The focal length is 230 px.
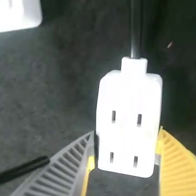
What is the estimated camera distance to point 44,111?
13.7cm

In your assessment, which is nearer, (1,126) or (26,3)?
(26,3)

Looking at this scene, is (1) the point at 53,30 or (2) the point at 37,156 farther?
(2) the point at 37,156

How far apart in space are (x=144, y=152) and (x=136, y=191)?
0.043 meters

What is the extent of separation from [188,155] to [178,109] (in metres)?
0.030

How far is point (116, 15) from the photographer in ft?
0.380

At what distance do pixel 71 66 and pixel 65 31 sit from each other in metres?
0.018

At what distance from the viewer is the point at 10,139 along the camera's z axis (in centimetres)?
14.6

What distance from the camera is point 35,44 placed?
0.128 meters

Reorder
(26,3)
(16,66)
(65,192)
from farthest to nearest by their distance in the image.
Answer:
(16,66) → (26,3) → (65,192)

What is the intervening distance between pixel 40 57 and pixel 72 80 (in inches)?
0.84

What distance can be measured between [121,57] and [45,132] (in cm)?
6.3

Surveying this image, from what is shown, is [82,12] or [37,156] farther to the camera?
[37,156]

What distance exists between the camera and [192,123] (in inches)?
4.80

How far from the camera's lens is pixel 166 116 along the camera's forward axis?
12.4 centimetres

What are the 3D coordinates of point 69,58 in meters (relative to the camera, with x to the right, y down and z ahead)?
(-0.015, -0.021, 0.126)

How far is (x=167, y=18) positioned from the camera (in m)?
0.111

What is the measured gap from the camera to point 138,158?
110 mm

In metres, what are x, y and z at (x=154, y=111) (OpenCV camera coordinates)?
(0.026, 0.006, 0.104)

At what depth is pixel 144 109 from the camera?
105mm

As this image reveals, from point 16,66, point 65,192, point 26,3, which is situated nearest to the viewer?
point 65,192

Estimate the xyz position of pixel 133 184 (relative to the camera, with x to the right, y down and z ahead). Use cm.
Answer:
(2.1, 5.2, 13.8)
